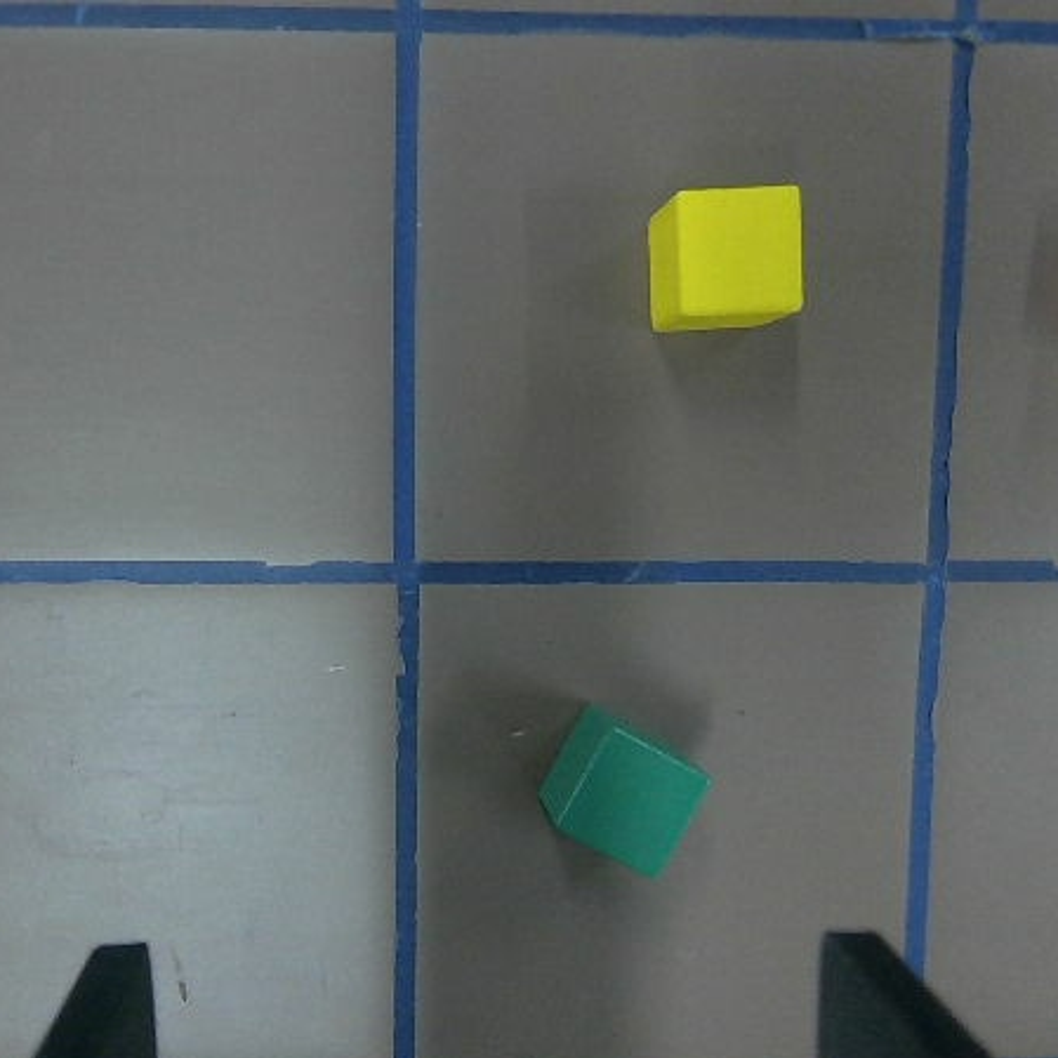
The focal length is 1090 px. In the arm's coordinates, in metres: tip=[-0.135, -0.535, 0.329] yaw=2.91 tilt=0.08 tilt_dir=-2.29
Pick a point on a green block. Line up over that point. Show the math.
Green block: at (625, 795)
Going straight down, the gripper lands at: (398, 667)
Gap right in the image: about 0.091 m
Gap up in the image: about -0.049 m
Image right, in the arm's axes = (cos(yaw), sin(yaw)) = (cos(2.91), sin(2.91)) = (-0.973, 0.230)
Image up, in the arm's axes = (-sin(yaw), cos(yaw)) = (-0.230, -0.973)
Move = gap right * image right + gap up * image up = 0.091 * (-0.973, 0.230) + (-0.049) * (-0.230, -0.973) = (-0.077, 0.069) m
Target = tip + move = (-0.135, -0.535) + (-0.077, 0.069) = (-0.212, -0.466) m
Distance to move = sqrt((-0.077)^2 + 0.069^2) = 0.103 m
Lined up before moving (within 0.02 m)? 0.103 >= 0.02, so no
